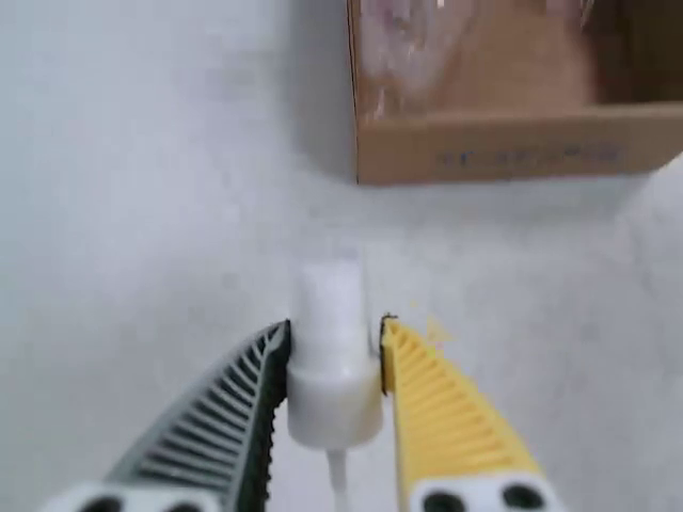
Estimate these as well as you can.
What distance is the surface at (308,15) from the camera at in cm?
Estimated at 30 centimeters.
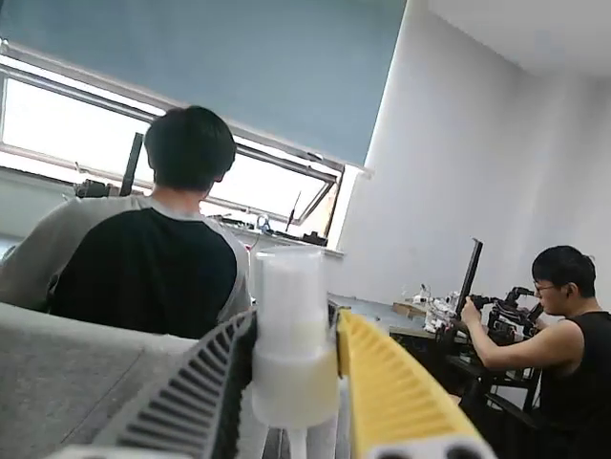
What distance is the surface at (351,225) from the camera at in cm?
Estimated at 275 centimeters.
